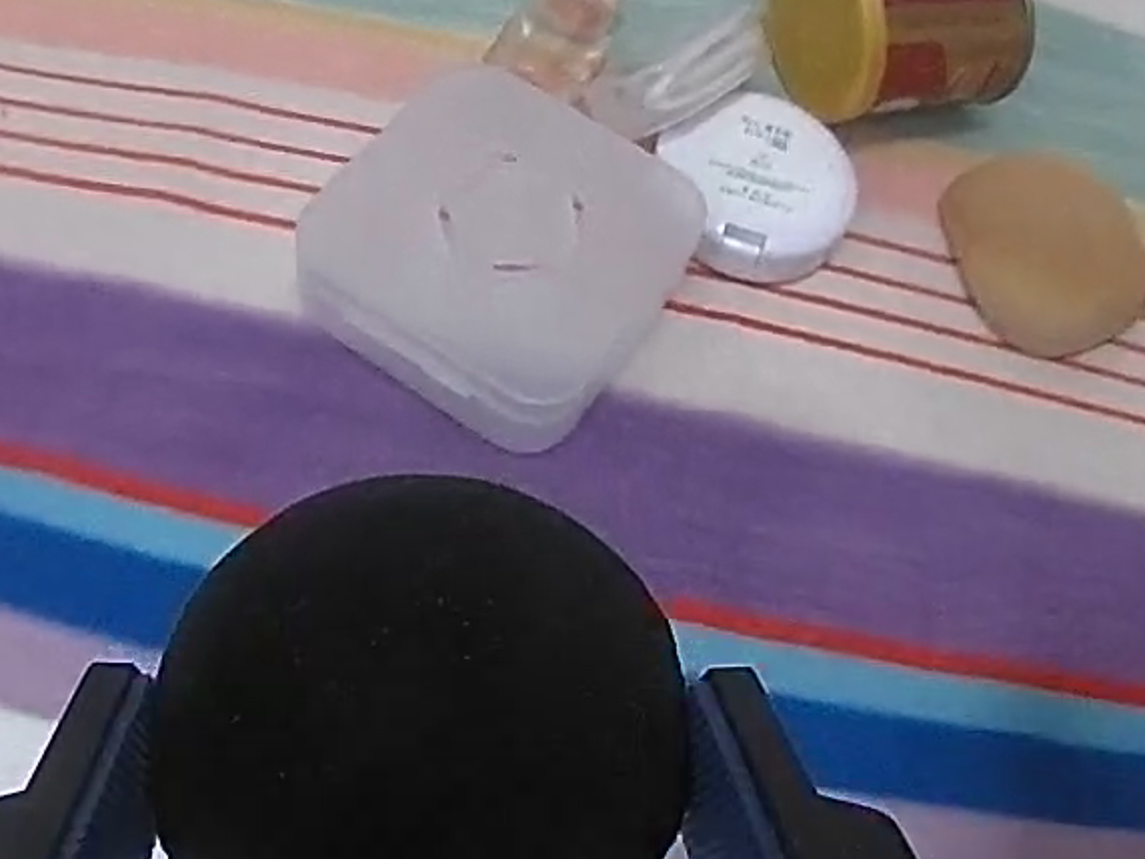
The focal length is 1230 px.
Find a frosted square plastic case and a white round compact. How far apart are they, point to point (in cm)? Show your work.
Frosted square plastic case: pixel (493, 249), depth: about 28.6 cm
White round compact: pixel (771, 177), depth: about 31.3 cm
Offset across the image: about 8.0 cm
Depth offset = 31.3 - 28.6 = 2.7 cm
Straight-line distance = sqrt(offset across the image^2 + depth offset^2) = sqrt(8.0^2 + 2.7^2) = 8.4 cm
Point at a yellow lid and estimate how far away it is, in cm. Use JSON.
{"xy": [825, 13], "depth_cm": 31.8}
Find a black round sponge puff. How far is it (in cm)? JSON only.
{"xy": [415, 763], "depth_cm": 11.0}
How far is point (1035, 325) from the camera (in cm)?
30.5
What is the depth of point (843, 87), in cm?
31.7
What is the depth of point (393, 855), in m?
0.108
